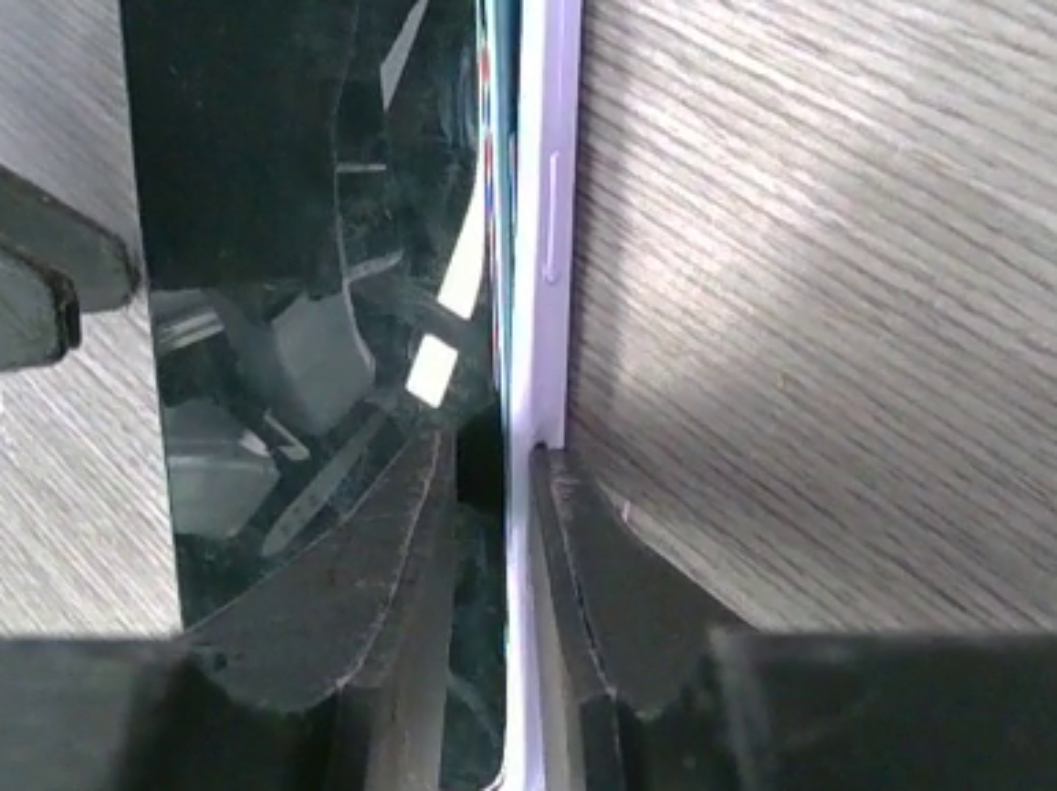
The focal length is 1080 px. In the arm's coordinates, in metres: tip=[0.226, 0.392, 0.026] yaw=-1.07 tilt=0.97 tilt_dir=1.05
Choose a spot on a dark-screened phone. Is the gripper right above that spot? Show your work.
Dark-screened phone: at (319, 157)
Spot straight below the gripper: (490, 475)
Gap right in the picture: about -0.023 m
Gap up in the picture: about 0.045 m
Picture right, in the arm's axes = (cos(yaw), sin(yaw)) = (cos(-1.07), sin(-1.07)) = (0.480, -0.877)
Picture up, in the arm's axes = (-sin(yaw), cos(yaw)) = (0.877, 0.480)
Move = gap right * picture right + gap up * picture up = -0.023 * (0.480, -0.877) + 0.045 * (0.877, 0.480) = (0.028, 0.042) m
New position = tip + move = (0.226, 0.392) + (0.028, 0.042) = (0.254, 0.434) m
Length of the move = sqrt(0.028^2 + 0.042^2) = 0.050 m
Lined up (within 0.02 m)? 0.050 >= 0.02, so no
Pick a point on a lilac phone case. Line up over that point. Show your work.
Lilac phone case: at (554, 102)
Spot straight below the gripper: (490, 475)
Gap right in the picture: about 0.010 m
Gap up in the picture: about 0.050 m
Picture right, in the arm's axes = (cos(yaw), sin(yaw)) = (cos(-1.07), sin(-1.07)) = (0.480, -0.877)
Picture up, in the arm's axes = (-sin(yaw), cos(yaw)) = (0.877, 0.480)
Move = gap right * picture right + gap up * picture up = 0.010 * (0.480, -0.877) + 0.050 * (0.877, 0.480) = (0.049, 0.015) m
New position = tip + move = (0.226, 0.392) + (0.049, 0.015) = (0.275, 0.407) m
Length of the move = sqrt(0.049^2 + 0.015^2) = 0.051 m
Lined up before the move (within 0.02 m)? 0.051 >= 0.02, so no
